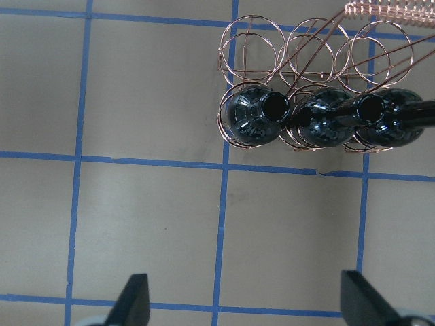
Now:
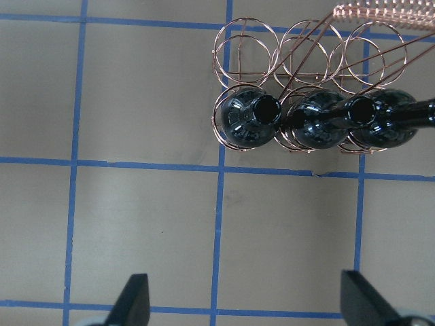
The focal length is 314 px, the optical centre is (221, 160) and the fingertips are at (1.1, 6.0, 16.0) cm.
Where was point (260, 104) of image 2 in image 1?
[269, 101]
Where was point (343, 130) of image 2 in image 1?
[350, 128]
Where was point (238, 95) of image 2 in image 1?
[245, 92]
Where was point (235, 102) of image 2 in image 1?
[242, 99]
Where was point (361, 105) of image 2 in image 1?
[370, 103]
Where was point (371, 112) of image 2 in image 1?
[380, 110]
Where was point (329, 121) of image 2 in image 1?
[336, 119]
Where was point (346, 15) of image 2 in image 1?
[357, 12]
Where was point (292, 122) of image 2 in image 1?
[298, 120]
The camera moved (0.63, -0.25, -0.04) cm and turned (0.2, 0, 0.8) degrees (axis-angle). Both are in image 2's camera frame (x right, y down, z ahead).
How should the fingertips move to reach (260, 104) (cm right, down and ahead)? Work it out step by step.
In image 1: (269, 101)
Lens distortion: small
Without the rotation = (269, 101) rotated by (-0.2, 0, -0.8) degrees = (268, 101)
Parallax in x = 268 - 260 = 8 px, too small to triangulate
Depth: about 27.1 cm
Right of the camera = (x - centre x) * depth / focal length = (260 - 221) * 27.1 / 314 = 3.4 cm
Down from the camera = (y - centre y) * depth / focal length = (104 - 160) * 27.1 / 314 = -4.8 cm
Offset = (right, down, depth) - fingertips = (3.4, -4.8, 27.1) - (1.1, 6.0, 16.0) = (2.3, -10.8, 11.1) cm
Would closing now pinch that exact spot? no
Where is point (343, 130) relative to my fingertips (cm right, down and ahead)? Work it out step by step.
In image 1: (350, 128)
Lens distortion: small
Without the rotation = (350, 128) rotated by (-0.2, 0, -0.8) degrees = (350, 127)
Parallax in x = 350 - 343 = 7 px, too small to triangulate
Depth: about 34.7 cm
Right of the camera = (x - centre x) * depth / focal length = (343 - 221) * 34.7 / 314 = 13.5 cm
Down from the camera = (y - centre y) * depth / focal length = (130 - 160) * 34.7 / 314 = -3.3 cm
Offset = (right, down, depth) - fingertips = (13.5, -3.3, 34.7) - (1.1, 6.0, 16.0) = (12.4, -9.3, 18.7) cm
Would closing now pinch that exact spot? no
